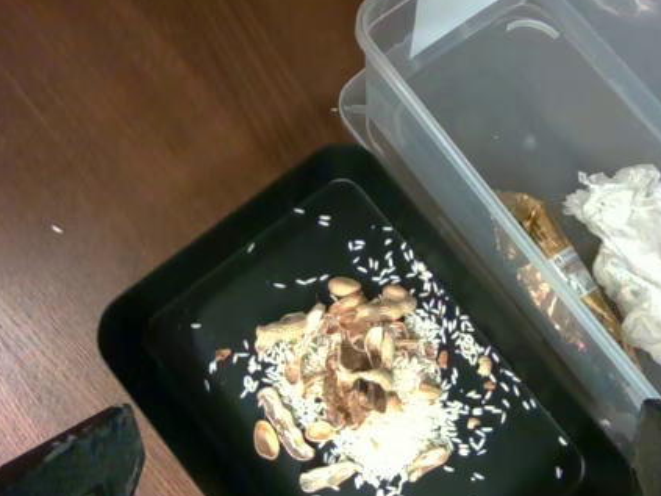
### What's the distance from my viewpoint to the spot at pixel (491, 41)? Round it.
Maybe 36 centimeters.

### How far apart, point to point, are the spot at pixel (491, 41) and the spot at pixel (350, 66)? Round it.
~10 centimeters

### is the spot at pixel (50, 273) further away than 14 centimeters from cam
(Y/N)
Y.

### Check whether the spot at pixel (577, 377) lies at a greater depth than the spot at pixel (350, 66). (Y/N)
N.

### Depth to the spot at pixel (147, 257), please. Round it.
I'd estimate 33 centimeters.

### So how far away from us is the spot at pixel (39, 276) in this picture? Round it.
The spot at pixel (39, 276) sits about 33 centimeters away.

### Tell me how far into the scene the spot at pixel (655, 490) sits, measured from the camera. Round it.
The depth is 8 centimeters.

